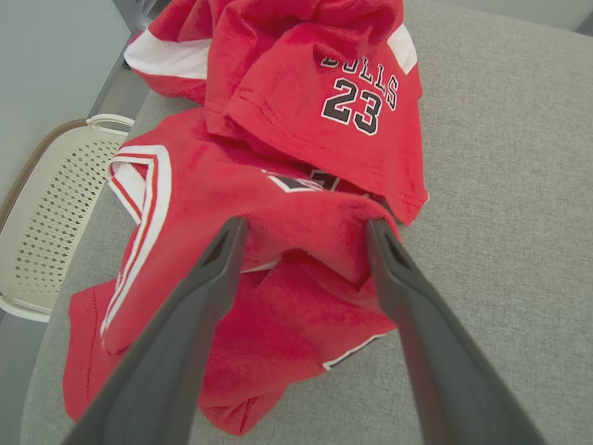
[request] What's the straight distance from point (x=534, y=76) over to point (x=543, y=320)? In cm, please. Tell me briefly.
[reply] Going straight from point (x=534, y=76) to point (x=543, y=320) covers 21.0 centimeters.
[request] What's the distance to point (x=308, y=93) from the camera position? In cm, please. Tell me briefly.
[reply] The estimated depth of point (x=308, y=93) from the camera is 16.7 centimeters.
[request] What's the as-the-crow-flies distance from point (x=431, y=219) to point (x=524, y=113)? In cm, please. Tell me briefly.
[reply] Point (x=431, y=219) and point (x=524, y=113) are 13.0 centimeters apart.
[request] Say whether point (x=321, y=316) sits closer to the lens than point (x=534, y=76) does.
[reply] yes
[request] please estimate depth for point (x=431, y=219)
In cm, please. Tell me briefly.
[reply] The camera sees point (x=431, y=219) at a depth of 20.9 centimeters.
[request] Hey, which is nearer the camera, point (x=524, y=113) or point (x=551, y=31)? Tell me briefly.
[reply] Of point (x=524, y=113) and point (x=551, y=31), nearest the camera position is point (x=524, y=113).
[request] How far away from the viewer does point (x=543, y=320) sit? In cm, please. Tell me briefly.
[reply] The z-distance from the camera to point (x=543, y=320) is 18.9 centimeters.
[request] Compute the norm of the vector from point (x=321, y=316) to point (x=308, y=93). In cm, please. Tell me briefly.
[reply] The vector from point (x=321, y=316) to point (x=308, y=93) has a length of 11.9 centimeters.
